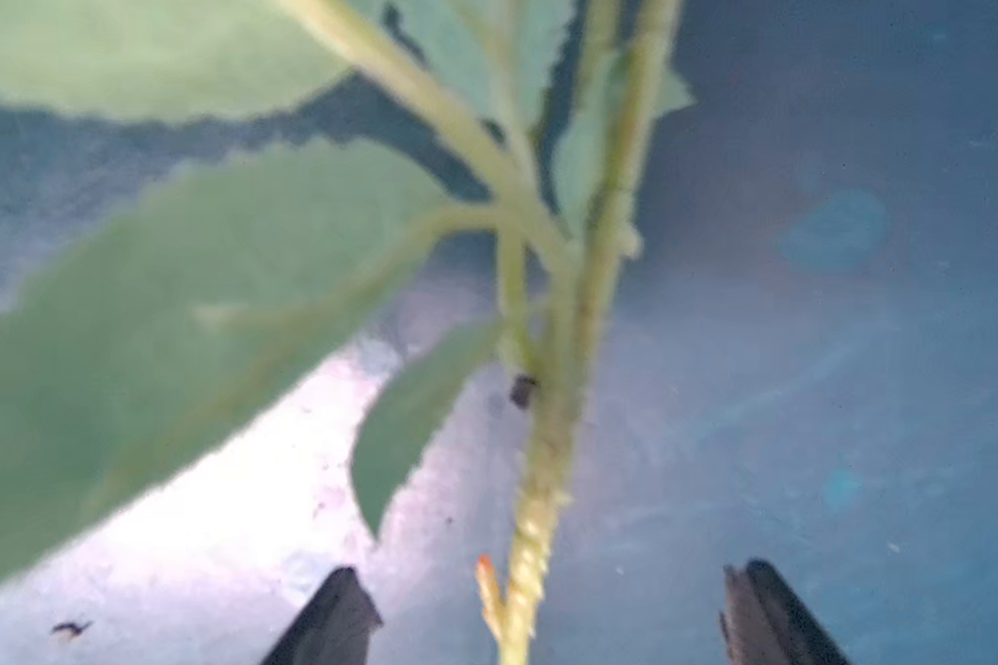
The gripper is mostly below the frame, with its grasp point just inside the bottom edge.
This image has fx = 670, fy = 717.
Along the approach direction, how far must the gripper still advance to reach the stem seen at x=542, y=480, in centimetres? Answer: 3.4 centimeters.
